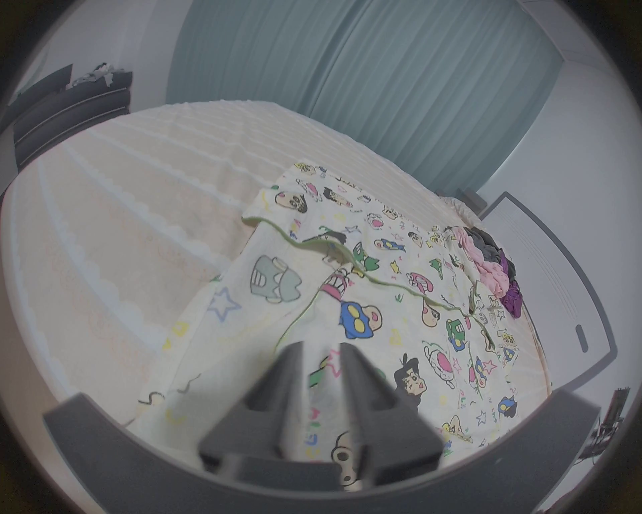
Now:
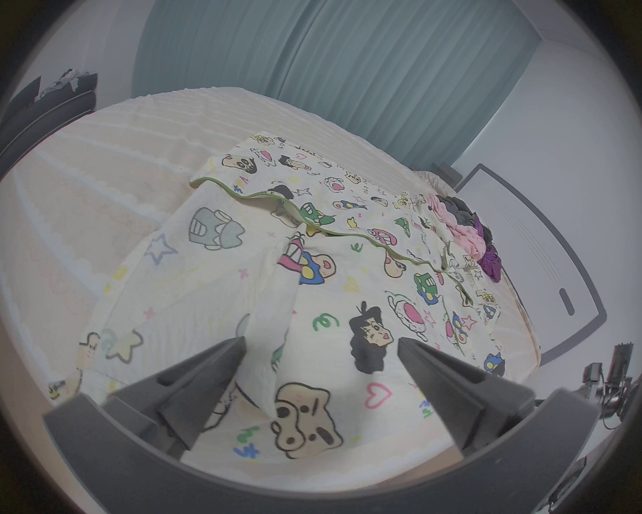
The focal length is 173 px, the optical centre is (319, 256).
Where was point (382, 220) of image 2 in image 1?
[418, 262]
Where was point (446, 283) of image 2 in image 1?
[473, 328]
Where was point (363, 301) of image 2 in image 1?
[405, 353]
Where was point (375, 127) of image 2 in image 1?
[404, 151]
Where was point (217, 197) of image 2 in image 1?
[274, 243]
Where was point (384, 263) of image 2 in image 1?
[422, 312]
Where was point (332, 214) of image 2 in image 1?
[375, 256]
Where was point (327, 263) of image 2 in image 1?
[375, 315]
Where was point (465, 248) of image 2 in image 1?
[490, 287]
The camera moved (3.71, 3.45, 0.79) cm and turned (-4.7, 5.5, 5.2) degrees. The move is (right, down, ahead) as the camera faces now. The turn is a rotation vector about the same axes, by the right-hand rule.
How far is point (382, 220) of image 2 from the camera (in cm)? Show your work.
Same point in image 1: (418, 262)
Lens distortion: too large to triangulate
Depth ≈ 27.8 cm
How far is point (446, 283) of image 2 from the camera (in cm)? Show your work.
Same point in image 1: (473, 328)
Lens distortion: too large to triangulate
Depth ≈ 25.3 cm
